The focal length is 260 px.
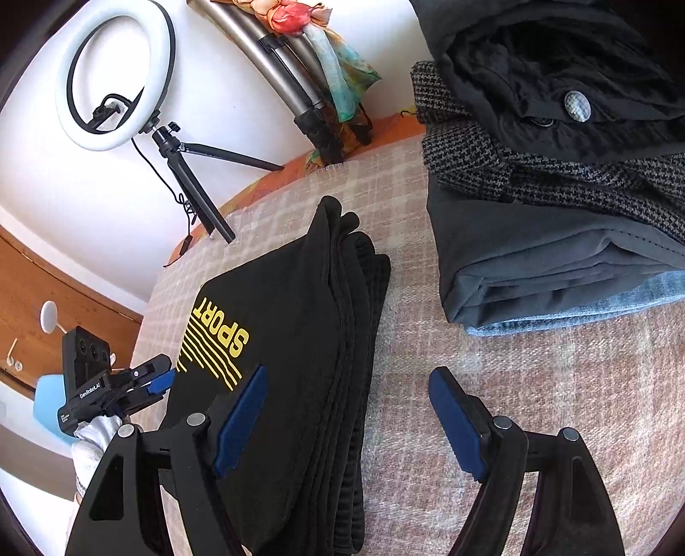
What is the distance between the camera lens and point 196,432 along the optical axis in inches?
2.48

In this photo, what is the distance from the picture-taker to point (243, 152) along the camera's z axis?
349 millimetres

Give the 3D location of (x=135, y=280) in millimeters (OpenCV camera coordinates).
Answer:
(-1112, -82, 1067)

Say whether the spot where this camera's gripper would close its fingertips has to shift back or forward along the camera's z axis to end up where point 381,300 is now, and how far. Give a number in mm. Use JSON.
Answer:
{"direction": "forward", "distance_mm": 25}

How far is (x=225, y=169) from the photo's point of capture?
389mm

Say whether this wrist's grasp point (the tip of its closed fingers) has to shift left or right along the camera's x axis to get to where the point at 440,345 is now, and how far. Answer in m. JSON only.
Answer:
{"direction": "right", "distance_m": 0.046}

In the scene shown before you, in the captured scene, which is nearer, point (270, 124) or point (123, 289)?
point (270, 124)

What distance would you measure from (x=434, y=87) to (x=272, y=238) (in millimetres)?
221

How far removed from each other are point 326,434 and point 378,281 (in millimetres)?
91

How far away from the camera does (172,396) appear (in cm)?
22.3

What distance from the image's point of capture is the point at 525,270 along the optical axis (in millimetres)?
65

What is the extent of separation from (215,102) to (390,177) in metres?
0.28

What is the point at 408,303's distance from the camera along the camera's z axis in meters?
0.14

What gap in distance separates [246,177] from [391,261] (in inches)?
14.50

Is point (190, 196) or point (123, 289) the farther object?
point (123, 289)

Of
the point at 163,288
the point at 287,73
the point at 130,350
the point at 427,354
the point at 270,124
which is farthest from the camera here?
the point at 130,350

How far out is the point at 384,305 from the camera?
0.15 meters

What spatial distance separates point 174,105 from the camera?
25.3 cm

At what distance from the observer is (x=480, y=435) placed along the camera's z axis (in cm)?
6.4

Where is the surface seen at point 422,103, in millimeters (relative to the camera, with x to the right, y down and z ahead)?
(32, -80, 84)

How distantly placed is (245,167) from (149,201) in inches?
12.30

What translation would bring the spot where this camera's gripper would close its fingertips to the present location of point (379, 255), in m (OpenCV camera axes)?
(0.020, -0.062, 0.036)

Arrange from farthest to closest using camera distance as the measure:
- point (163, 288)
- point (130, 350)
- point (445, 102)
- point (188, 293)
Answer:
point (130, 350) → point (163, 288) → point (188, 293) → point (445, 102)

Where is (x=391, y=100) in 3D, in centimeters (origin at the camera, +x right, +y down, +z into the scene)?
(5.4, -23.3, 24.9)

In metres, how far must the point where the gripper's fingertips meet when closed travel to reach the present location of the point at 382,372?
0.02

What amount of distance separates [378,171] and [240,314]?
17.3 cm

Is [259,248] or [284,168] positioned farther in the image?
[284,168]
